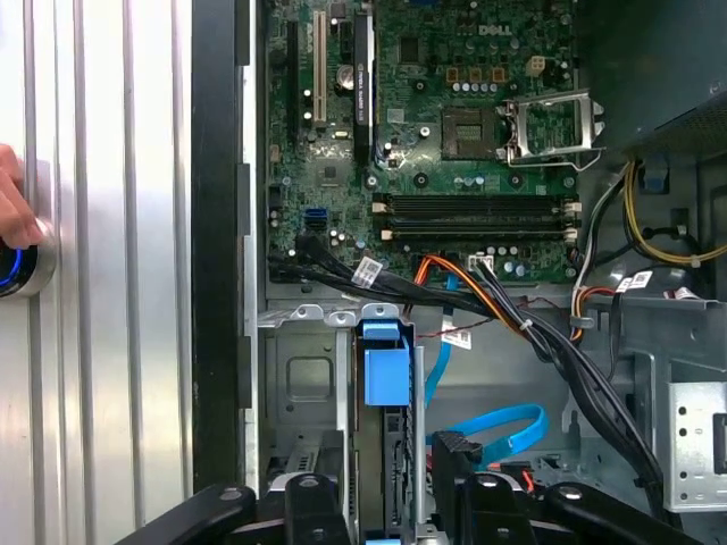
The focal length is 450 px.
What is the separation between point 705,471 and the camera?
0.210 meters

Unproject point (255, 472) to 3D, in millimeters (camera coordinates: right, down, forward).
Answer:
(-47, 86, 199)

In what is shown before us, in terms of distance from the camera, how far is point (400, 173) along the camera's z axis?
0.353 m

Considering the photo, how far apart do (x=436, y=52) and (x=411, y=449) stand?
0.298 metres

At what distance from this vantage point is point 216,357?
0.192m

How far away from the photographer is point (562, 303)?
0.360 m

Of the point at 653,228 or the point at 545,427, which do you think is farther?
the point at 653,228

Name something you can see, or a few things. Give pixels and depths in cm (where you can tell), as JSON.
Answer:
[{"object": "green circuit board", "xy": [454, 114], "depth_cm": 35.3}, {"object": "blue cable", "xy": [528, 436]}, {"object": "metal drive cage", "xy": [312, 387], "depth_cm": 36.4}, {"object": "round button", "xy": [21, 267], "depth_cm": 33.6}, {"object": "disk", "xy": [386, 392], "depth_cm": 21.0}]

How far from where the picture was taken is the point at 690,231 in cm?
36.8

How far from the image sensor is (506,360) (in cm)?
37.2

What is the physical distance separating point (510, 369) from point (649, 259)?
0.133 meters

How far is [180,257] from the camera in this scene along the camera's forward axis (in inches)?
14.43

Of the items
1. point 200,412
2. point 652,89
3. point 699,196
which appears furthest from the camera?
point 699,196

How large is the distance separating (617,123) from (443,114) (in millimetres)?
124

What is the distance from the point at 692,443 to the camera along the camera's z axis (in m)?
0.209

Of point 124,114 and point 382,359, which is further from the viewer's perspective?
point 124,114

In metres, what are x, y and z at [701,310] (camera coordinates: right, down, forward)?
(0.177, 0.017, 0.232)

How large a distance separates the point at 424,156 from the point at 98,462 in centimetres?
36.0
